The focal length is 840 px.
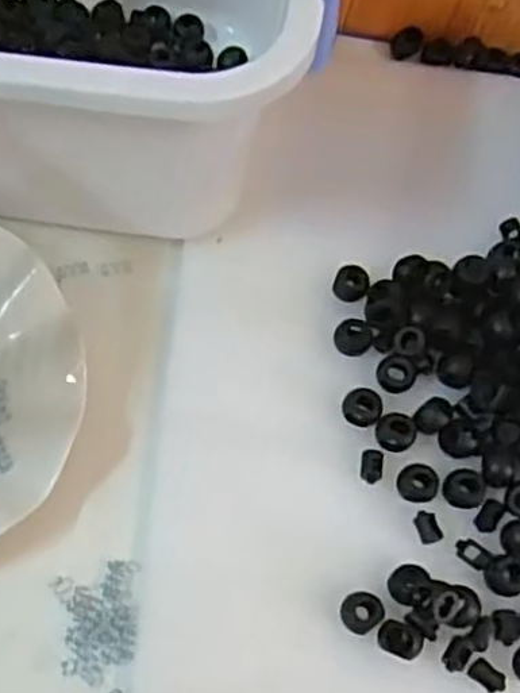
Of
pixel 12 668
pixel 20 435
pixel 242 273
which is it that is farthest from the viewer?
pixel 242 273

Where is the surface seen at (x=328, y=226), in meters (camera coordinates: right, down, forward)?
(0.032, -0.058, 0.447)

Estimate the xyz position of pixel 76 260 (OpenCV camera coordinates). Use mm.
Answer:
(-94, -43, 430)

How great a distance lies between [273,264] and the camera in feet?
1.424

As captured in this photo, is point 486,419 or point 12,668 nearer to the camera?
point 12,668

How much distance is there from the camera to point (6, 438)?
0.370 meters

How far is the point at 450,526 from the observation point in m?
0.382

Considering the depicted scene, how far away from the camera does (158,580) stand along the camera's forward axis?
35.7 cm

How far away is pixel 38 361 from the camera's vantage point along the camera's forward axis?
1.260 ft

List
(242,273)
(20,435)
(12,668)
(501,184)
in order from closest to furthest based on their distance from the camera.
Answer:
(12,668) < (20,435) < (242,273) < (501,184)

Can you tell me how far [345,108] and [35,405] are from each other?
0.778 feet

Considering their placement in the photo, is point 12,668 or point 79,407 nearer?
point 12,668

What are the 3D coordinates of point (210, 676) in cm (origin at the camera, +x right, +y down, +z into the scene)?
(-2.0, 13.9, 34.1)

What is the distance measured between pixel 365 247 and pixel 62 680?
25.5cm

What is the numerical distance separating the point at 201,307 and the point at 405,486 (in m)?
0.130

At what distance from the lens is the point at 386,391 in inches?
16.11

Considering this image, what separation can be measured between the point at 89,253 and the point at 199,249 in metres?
0.056

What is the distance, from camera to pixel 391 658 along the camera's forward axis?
1.145 ft

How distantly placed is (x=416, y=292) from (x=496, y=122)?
0.135 m

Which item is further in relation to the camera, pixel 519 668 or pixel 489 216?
pixel 489 216

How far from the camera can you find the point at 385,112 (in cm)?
49.2

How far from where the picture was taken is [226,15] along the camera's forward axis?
49.8 cm

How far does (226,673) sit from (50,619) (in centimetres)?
7.8
